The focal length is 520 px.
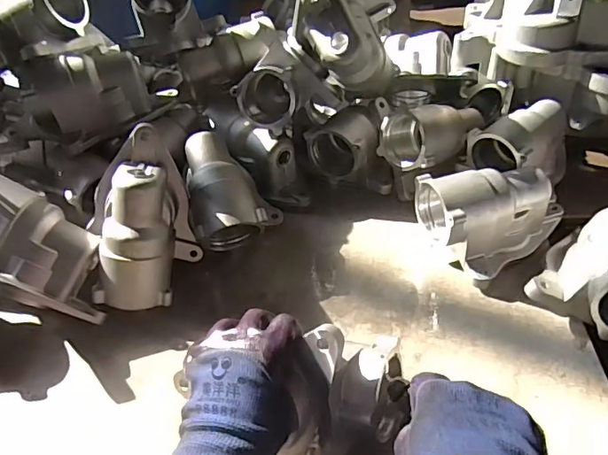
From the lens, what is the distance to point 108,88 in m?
0.633

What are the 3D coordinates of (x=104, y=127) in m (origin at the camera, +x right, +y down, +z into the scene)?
(-0.248, -0.124, 0.642)

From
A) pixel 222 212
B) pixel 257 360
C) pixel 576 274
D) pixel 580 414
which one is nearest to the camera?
pixel 257 360

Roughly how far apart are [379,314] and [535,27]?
0.422 m

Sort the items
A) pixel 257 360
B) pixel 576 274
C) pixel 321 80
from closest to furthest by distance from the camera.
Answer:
pixel 257 360 < pixel 576 274 < pixel 321 80

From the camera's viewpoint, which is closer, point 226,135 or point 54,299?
point 54,299

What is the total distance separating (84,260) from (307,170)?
314mm

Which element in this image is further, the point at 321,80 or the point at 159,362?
the point at 321,80

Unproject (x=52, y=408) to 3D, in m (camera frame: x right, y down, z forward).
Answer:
(-0.233, 0.168, 0.481)

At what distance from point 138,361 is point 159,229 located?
0.134 m

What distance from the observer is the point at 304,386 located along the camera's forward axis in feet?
1.292

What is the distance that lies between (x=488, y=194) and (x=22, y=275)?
477mm

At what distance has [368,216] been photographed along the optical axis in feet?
2.191

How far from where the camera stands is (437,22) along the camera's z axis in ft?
3.673

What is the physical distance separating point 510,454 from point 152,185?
0.389m

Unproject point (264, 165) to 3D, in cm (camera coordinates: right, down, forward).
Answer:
(-5.0, -7.8, 65.8)

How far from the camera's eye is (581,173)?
0.703 metres

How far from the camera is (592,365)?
0.479 m

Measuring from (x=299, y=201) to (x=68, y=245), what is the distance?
0.924ft

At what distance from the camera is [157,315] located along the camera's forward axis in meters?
0.556

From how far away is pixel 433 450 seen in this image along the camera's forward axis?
314 millimetres

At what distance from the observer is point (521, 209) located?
0.556 metres
